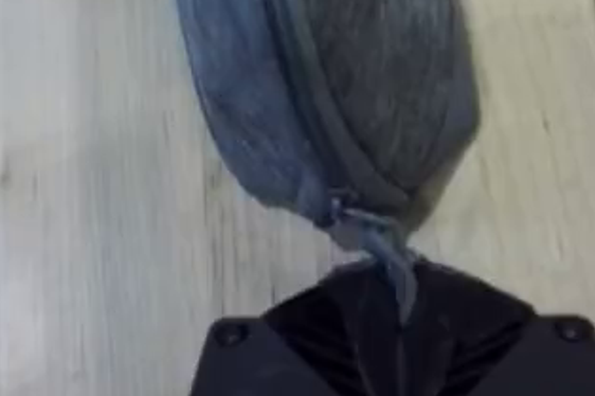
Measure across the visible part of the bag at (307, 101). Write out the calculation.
Real size ≈ 7.8 cm
Edge pixels: (208, 121), (470, 70)
Size in the image = √((470 − 208)² + (121 − 70)²) = 267 px
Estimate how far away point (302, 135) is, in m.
0.16
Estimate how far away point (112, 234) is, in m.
0.23
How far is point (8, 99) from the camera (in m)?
0.25
